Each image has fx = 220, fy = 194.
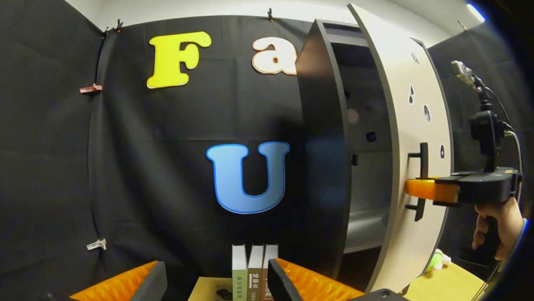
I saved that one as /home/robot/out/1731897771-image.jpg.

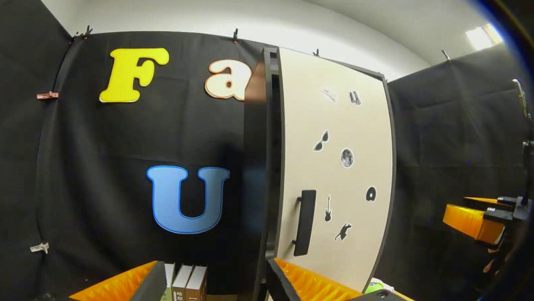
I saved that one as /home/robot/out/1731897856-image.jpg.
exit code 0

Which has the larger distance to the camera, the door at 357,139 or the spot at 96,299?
the door at 357,139
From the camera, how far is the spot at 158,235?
approx. 71.8 cm
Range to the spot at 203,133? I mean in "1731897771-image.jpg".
approx. 80.5 cm
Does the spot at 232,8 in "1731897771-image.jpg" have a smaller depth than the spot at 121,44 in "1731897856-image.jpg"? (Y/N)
N
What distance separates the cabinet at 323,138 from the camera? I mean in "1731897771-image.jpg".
approx. 57.0 cm
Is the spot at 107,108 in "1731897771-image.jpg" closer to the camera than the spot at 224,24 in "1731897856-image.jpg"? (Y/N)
Y
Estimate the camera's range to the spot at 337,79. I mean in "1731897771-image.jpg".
approx. 44.4 cm
